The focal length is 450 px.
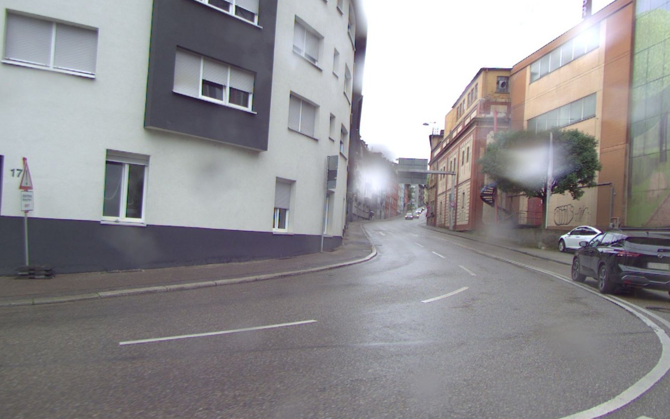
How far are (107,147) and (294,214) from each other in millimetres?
7430

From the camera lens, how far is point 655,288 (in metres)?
13.1

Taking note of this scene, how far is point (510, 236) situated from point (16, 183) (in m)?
32.6

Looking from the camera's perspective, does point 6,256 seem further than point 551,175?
No

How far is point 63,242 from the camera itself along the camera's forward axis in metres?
11.9

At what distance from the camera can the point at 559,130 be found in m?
33.4

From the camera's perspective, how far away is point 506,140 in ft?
107

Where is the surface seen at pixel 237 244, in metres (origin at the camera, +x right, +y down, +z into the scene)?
(-3.35, 1.14, 15.31)

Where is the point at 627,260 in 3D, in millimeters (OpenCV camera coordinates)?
(6857, 1171, 11241)

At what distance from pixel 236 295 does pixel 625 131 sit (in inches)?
1208

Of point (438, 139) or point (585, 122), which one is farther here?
point (438, 139)

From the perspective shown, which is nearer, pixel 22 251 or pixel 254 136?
pixel 22 251

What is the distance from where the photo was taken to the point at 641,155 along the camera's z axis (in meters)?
31.8

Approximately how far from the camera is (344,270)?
546 inches

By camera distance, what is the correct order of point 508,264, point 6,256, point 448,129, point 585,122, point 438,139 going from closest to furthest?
point 6,256 < point 508,264 < point 585,122 < point 448,129 < point 438,139

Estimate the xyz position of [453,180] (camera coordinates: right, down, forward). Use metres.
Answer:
(14.10, -3.36, 56.21)

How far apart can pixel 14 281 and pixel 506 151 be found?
2971cm

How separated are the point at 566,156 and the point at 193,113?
1007 inches

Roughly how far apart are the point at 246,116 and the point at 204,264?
5.01 metres

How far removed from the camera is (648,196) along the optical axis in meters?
31.3

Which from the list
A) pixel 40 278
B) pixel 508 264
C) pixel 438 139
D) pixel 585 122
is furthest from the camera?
pixel 438 139

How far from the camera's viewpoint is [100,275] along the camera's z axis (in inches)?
448

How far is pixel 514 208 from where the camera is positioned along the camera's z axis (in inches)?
1805
